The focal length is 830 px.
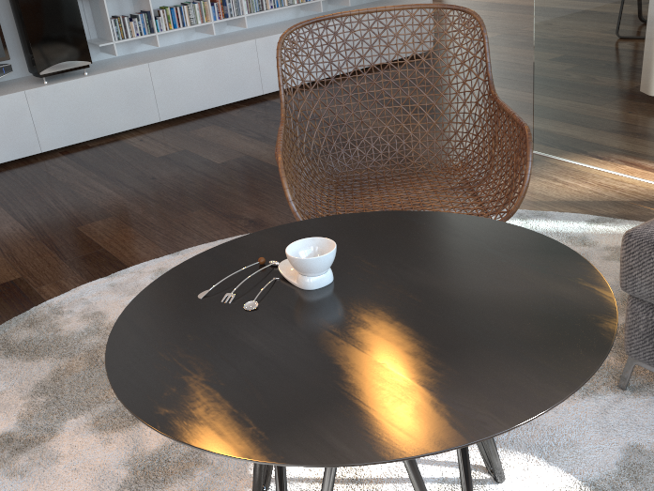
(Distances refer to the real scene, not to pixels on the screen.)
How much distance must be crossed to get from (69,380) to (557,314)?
4.57 ft

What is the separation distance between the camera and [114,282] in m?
2.72

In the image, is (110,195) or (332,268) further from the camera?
(110,195)

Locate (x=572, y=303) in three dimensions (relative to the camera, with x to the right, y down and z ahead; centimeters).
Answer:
(40, 9, 133)

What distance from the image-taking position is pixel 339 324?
135cm

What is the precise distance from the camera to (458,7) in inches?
105

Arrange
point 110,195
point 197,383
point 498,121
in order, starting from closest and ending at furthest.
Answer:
point 197,383, point 498,121, point 110,195

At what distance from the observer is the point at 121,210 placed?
3.37m

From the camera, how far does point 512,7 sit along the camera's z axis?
6679mm

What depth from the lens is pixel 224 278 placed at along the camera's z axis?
1.53 m

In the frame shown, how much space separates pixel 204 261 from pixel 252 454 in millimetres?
647

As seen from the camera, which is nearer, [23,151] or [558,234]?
[558,234]

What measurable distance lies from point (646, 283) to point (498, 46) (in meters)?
3.98

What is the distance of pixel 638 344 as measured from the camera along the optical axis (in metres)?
1.79

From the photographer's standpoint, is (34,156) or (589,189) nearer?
(589,189)

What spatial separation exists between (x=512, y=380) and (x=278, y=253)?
0.63m

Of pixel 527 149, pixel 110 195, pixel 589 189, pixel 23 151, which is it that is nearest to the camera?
pixel 527 149

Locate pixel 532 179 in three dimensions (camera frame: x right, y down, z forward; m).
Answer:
(0.79, -0.25, 3.19)

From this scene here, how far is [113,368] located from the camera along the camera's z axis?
1305 millimetres

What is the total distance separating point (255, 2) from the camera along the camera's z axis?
4.80 metres

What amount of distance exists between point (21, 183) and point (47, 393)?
194 centimetres

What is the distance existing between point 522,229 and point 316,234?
0.41 meters

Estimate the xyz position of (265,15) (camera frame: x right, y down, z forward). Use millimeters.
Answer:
(-367, -1366, 5088)
